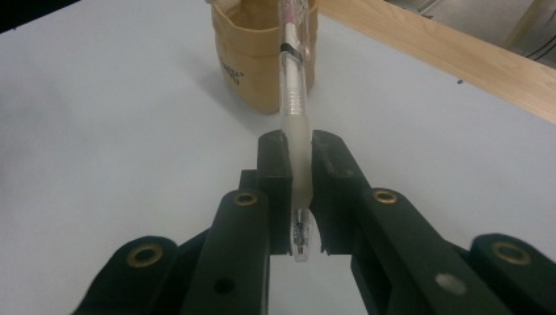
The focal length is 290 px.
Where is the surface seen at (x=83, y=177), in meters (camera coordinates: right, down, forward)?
(-0.145, 0.015, 0.212)

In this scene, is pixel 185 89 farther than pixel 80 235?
Yes

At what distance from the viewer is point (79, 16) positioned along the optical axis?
33.7 centimetres

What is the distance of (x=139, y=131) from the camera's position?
0.234 metres

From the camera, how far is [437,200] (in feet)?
0.620

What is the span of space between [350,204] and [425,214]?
132mm

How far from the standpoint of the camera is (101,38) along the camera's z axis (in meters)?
0.309

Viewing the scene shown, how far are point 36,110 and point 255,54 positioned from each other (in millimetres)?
214

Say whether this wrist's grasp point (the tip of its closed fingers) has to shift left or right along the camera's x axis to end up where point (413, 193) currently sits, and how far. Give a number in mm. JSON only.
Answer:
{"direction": "right", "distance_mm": 83}

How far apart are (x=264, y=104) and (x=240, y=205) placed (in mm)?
163

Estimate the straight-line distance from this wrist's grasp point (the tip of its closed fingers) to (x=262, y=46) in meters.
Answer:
0.103

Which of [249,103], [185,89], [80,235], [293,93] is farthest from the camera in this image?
[185,89]

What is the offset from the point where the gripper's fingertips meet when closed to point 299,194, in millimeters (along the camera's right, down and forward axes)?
(-1, 6, -16)

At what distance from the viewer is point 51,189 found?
0.207 metres

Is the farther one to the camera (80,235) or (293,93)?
(80,235)

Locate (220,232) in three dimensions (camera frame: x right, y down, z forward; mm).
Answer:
(-13, 17, 63)

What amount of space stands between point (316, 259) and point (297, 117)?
0.334 ft

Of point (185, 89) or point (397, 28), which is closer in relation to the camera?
point (185, 89)

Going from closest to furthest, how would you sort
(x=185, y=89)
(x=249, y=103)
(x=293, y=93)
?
1. (x=293, y=93)
2. (x=249, y=103)
3. (x=185, y=89)

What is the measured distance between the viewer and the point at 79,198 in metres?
0.202

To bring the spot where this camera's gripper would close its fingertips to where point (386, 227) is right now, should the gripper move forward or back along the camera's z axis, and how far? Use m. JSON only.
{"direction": "back", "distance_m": 0.049}

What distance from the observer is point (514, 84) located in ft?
0.902

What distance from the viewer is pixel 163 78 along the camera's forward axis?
0.881 ft

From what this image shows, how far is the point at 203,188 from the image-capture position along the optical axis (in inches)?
7.95

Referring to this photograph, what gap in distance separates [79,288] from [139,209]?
55 mm

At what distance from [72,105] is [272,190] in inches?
10.19

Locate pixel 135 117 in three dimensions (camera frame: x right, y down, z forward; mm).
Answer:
(-121, -34, 242)
